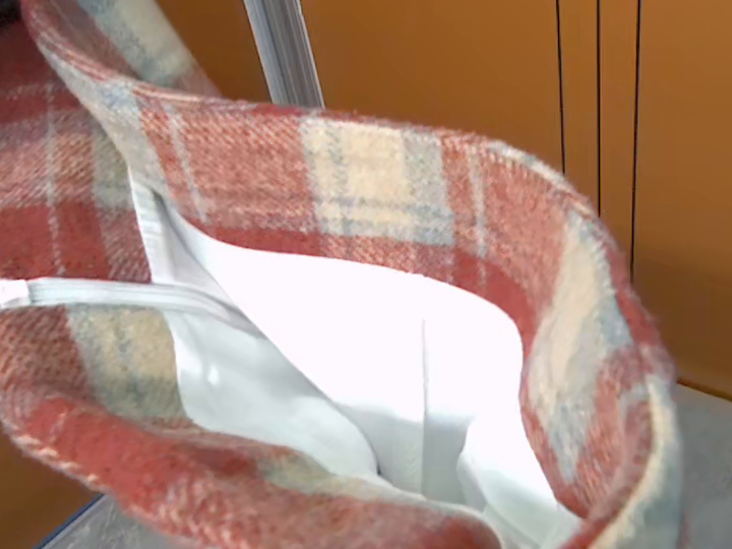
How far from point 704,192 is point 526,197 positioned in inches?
17.66

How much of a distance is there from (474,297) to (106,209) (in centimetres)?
13.4

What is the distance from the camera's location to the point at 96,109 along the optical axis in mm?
250

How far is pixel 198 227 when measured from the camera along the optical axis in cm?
24.9

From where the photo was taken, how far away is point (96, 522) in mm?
694

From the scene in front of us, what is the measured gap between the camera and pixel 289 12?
2.603ft

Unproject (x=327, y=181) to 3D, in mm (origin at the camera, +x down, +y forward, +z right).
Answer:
(-27, 226, -11)

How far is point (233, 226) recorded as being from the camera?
0.24m

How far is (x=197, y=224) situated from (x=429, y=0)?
49.3 centimetres

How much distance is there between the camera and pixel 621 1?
53.9 centimetres

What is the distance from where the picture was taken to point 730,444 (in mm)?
582

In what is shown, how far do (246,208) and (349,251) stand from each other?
1.52 inches

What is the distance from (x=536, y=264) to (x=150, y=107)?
0.14 metres

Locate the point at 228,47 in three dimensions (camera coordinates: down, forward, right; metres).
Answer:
(-0.226, 0.779, -0.141)

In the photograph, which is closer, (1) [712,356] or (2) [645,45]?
(2) [645,45]

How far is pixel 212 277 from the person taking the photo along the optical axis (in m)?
0.25

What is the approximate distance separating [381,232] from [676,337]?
1.772 ft

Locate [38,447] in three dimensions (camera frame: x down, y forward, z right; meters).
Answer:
(0.047, 0.208, -0.091)

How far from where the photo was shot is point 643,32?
0.54 metres
